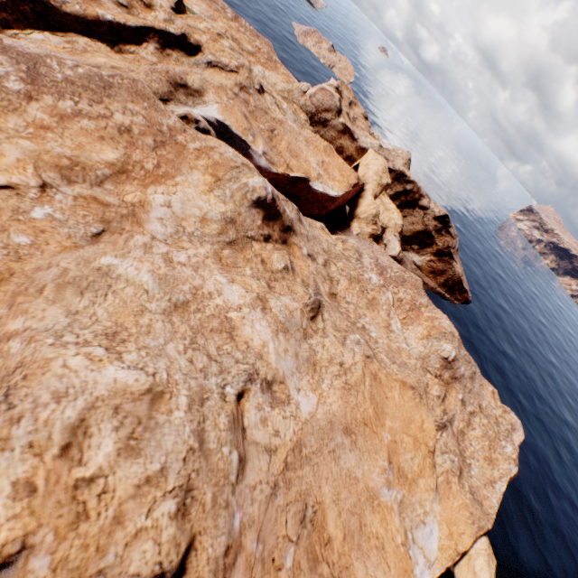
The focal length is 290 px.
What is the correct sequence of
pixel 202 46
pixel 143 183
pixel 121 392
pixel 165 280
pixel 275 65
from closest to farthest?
pixel 121 392, pixel 165 280, pixel 143 183, pixel 202 46, pixel 275 65

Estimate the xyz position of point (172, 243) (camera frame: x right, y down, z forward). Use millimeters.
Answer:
(-6854, -2673, 16938)

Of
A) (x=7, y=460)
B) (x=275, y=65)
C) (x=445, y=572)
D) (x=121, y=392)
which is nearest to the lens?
(x=7, y=460)

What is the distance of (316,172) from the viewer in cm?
3606

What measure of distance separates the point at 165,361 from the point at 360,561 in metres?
12.7

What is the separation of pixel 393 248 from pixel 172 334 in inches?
1549

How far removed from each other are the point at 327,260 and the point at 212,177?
39.1ft

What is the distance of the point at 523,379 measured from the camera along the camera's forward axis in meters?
61.1

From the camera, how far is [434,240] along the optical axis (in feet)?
189

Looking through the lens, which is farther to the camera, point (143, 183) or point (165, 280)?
point (143, 183)

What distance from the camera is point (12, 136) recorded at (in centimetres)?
1382

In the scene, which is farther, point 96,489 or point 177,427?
point 177,427

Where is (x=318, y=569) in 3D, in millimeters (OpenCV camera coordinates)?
(1246, 11901, 12266)

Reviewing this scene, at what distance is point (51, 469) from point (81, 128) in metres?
17.0

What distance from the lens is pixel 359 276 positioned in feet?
89.8

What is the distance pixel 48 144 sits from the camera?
14.8m

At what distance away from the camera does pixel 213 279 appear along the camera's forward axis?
1669 cm

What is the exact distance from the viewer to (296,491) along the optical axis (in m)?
13.0

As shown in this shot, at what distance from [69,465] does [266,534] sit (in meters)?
7.74

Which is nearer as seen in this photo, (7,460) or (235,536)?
(7,460)

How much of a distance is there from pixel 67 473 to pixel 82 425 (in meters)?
1.21

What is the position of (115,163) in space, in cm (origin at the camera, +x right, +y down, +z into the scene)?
(-1008, -730, 1675)

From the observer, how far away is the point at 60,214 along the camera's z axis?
13.9 m
